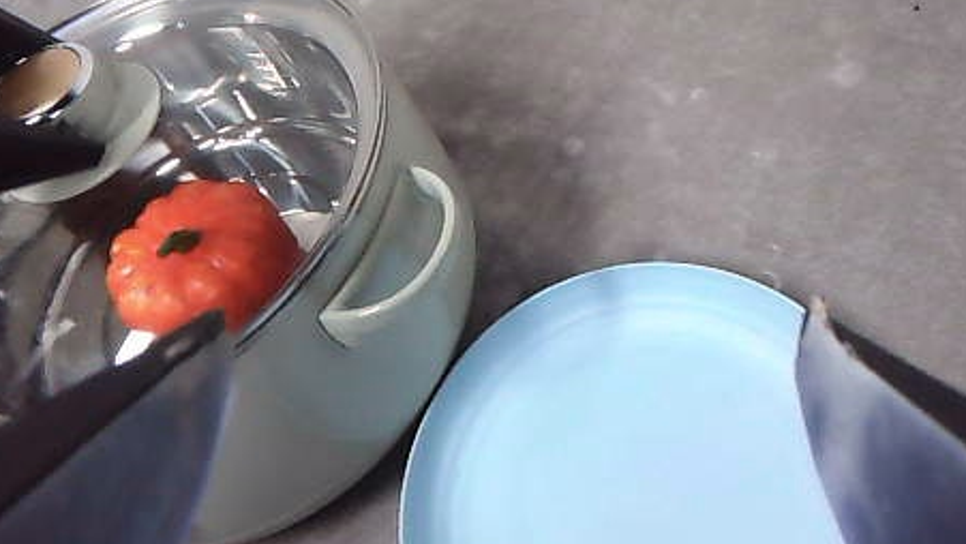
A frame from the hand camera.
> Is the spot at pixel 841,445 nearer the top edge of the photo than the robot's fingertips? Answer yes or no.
no
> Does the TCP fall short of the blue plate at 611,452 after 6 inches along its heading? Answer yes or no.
yes
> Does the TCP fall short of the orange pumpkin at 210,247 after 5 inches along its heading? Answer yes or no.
yes
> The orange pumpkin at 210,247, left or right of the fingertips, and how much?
127 millimeters left
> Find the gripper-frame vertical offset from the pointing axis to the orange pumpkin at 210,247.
113 millimeters down
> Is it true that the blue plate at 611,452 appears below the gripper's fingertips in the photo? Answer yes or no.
yes
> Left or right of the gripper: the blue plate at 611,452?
right
